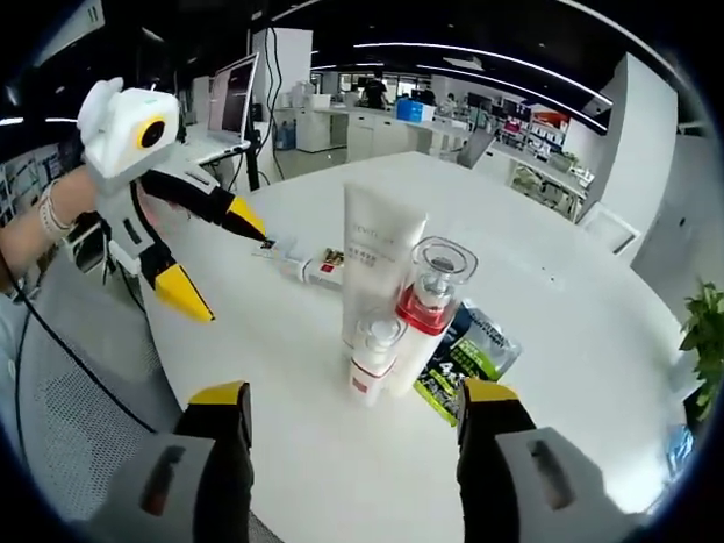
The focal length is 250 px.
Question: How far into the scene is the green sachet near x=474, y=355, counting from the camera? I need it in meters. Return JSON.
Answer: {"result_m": 0.268}

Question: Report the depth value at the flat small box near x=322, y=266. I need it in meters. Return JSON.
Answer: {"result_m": 0.333}

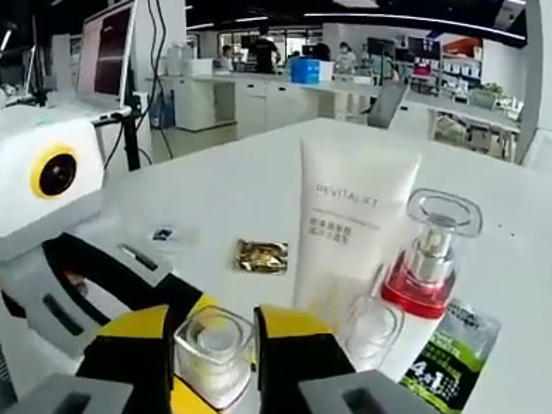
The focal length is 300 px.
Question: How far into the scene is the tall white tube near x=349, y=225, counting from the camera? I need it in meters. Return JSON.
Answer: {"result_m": 0.144}

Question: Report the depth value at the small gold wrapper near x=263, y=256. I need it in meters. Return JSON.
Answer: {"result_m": 0.355}

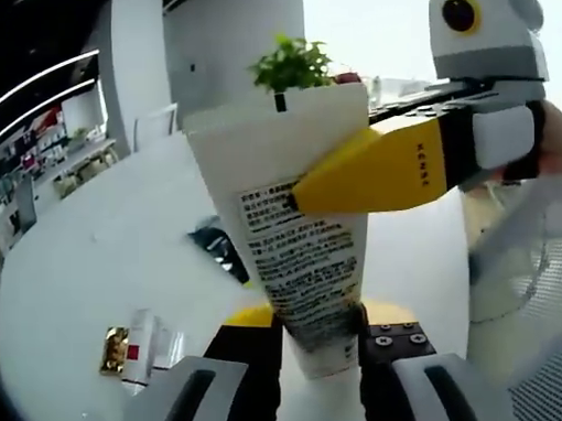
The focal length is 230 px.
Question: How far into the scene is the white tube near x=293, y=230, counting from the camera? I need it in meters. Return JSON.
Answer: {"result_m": 0.075}

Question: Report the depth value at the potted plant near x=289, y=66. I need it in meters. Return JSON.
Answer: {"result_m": 0.803}

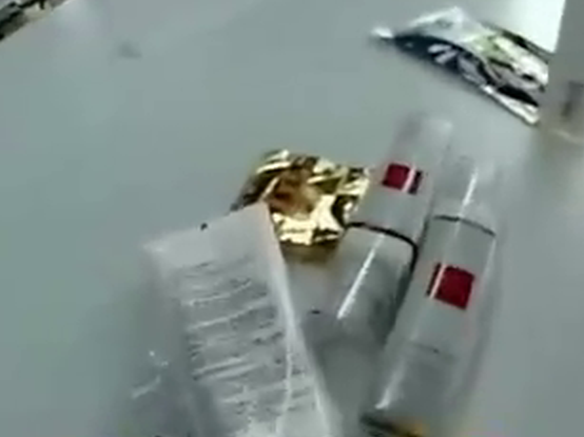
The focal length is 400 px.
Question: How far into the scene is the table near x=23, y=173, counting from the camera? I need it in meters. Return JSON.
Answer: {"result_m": 0.265}

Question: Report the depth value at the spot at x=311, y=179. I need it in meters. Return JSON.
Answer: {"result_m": 0.209}

